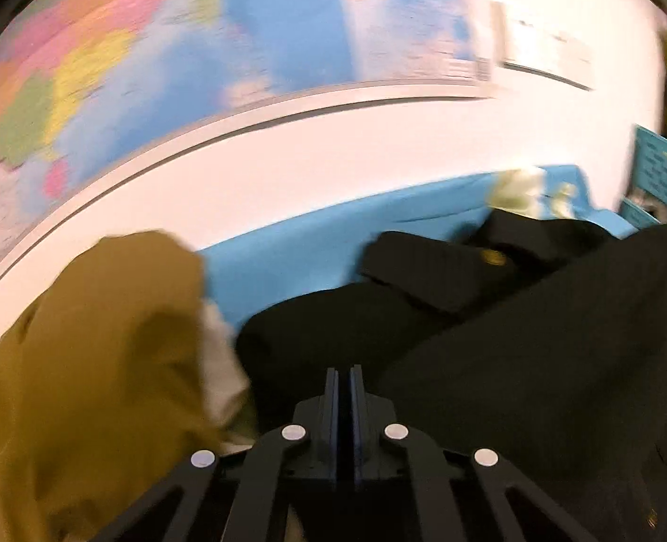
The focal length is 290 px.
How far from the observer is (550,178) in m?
0.32

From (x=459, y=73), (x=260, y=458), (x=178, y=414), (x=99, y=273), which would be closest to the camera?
(x=260, y=458)

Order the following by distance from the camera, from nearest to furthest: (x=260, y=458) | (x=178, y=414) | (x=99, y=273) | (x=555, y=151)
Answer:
(x=260, y=458)
(x=178, y=414)
(x=99, y=273)
(x=555, y=151)

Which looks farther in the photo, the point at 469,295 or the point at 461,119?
the point at 461,119

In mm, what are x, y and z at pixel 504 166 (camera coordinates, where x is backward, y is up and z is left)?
(-300, 136, -210)

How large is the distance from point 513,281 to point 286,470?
20.8 centimetres

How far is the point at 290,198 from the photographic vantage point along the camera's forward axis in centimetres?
25.3

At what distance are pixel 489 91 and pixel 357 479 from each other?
343 mm

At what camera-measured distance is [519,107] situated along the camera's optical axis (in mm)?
253

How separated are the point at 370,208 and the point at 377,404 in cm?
21.0

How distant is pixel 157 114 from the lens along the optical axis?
170mm

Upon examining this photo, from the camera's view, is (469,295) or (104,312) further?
(469,295)

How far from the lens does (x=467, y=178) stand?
290 mm

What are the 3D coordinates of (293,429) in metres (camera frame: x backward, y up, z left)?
(-0.076, -0.047, 0.012)

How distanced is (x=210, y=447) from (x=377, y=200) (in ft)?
0.80

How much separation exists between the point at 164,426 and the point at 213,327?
0.12 metres

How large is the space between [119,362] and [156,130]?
0.572 feet

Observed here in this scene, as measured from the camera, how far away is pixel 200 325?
0.16m

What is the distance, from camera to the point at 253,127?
0.675ft

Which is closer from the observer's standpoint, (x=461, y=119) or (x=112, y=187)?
(x=112, y=187)

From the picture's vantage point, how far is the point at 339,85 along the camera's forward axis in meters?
0.20

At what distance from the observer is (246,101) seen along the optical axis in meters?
0.19

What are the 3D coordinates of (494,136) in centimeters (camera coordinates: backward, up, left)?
(-27.1, 16.0, -18.2)
